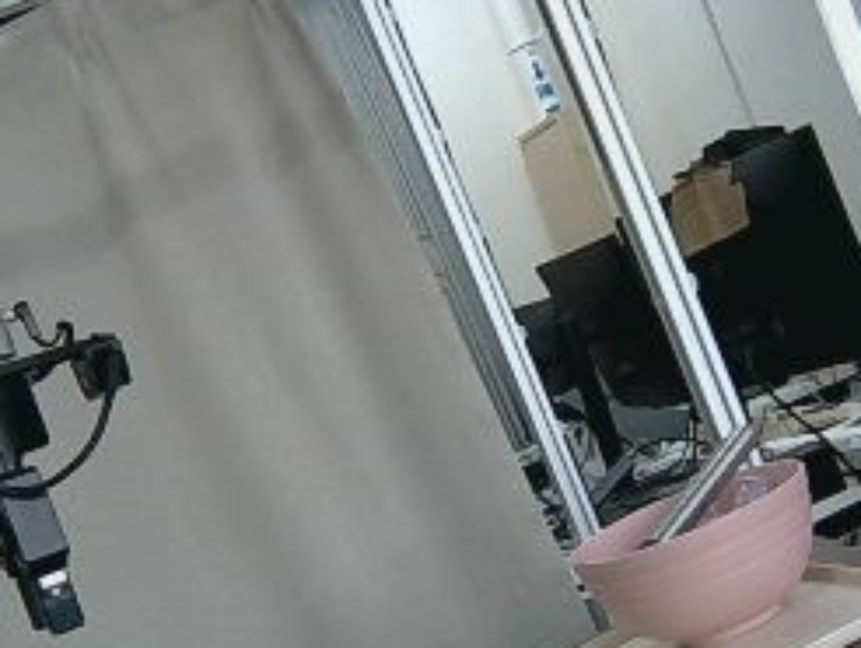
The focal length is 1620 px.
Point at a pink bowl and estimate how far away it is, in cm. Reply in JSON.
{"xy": [694, 590], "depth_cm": 119.5}
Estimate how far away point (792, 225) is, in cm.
224.0
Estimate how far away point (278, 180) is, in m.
2.011
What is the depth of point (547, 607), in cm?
203.6
